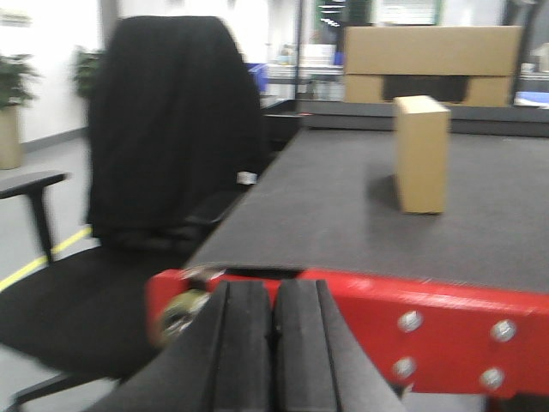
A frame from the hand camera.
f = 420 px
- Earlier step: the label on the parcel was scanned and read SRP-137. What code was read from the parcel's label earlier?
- The parcel's label read SRP-137.
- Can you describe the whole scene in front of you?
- You are facing a dark grey tabletop with a red, bolted bar along its front edge and cardboard boxes standing on and behind it. A black chair is on the left, with green plants and a yellow line on the floor further back. Your dark gripper fingers are at the bottom of the view.
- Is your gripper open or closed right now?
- Closed, or very nearly closed.
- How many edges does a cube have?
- A cube has 12 edges.
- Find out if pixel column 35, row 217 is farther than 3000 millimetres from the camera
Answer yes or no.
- no
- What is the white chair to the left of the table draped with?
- The chair to the left of the table is black, not white, and a dark garment or cloth seems to hang over its back.
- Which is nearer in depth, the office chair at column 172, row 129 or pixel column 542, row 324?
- pixel column 542, row 324
